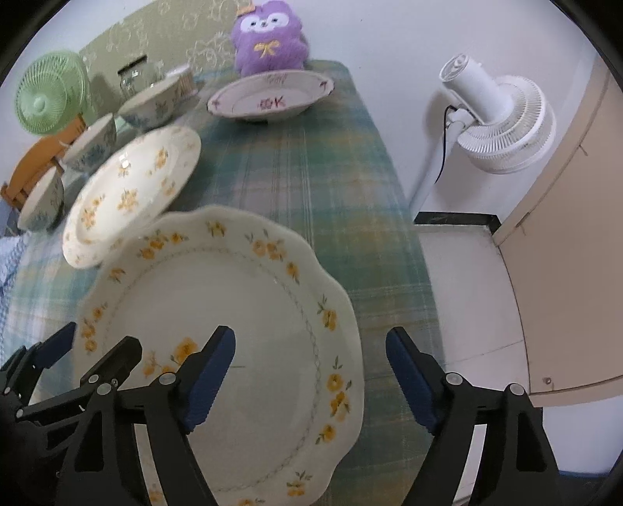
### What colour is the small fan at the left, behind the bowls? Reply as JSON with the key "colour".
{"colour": "green"}

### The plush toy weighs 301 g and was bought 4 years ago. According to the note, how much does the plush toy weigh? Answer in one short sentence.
The plush toy weighs 301 g.

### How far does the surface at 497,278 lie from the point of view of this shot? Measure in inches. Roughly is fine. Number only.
35

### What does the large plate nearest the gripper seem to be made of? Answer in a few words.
Glazed ceramic or porcelain

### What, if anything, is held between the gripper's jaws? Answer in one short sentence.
The gripper's jaws are open and not holding anything.

